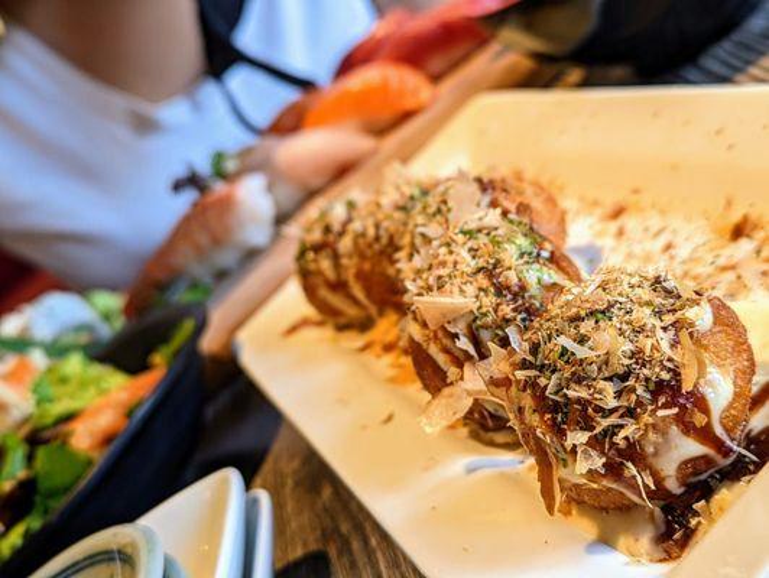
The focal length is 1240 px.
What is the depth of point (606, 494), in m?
0.247
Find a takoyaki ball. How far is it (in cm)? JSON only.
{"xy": [630, 390], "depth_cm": 24.0}
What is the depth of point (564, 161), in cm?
34.0
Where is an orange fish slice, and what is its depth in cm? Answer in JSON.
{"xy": [372, 97], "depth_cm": 47.5}
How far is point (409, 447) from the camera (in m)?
0.286
